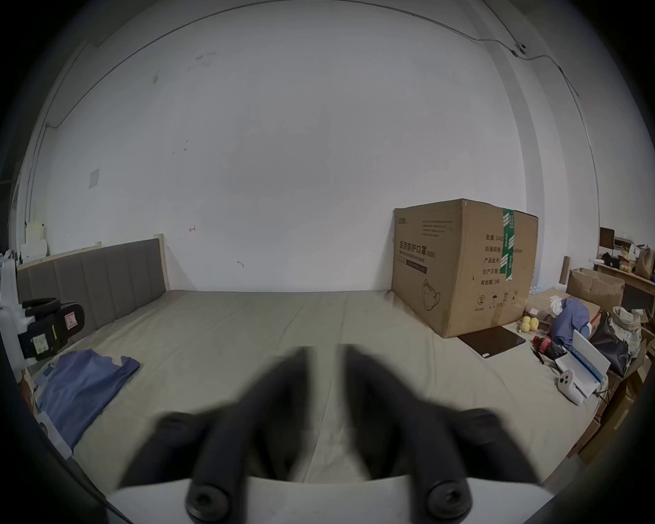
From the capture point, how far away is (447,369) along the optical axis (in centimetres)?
44.9

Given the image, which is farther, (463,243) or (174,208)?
(174,208)

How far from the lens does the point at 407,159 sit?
40.76 inches

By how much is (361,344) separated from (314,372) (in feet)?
0.668

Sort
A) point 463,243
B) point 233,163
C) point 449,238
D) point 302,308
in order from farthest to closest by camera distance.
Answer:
point 233,163
point 302,308
point 449,238
point 463,243

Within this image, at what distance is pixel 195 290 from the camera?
3.706ft

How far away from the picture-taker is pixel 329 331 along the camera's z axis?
708mm

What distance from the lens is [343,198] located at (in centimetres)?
108.1

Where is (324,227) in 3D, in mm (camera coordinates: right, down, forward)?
(-18, -195, 1108)

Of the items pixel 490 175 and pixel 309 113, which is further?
pixel 490 175

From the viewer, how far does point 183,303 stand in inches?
34.93

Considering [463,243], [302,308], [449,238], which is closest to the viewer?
[463,243]

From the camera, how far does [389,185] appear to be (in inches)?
42.15

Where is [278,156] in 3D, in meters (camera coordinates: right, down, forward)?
(-0.282, -0.603, 1.014)

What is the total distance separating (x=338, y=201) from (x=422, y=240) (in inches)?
20.08

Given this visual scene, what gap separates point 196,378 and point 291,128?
1239 millimetres

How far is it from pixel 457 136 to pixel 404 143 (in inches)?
17.22

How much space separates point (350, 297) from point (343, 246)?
289mm

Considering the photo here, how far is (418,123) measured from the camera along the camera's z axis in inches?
38.65

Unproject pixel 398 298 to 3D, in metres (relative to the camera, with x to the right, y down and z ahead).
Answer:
(0.391, 0.201, 1.042)

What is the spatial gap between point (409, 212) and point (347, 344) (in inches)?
27.53

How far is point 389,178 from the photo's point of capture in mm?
1062

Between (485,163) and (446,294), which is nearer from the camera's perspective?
(446,294)
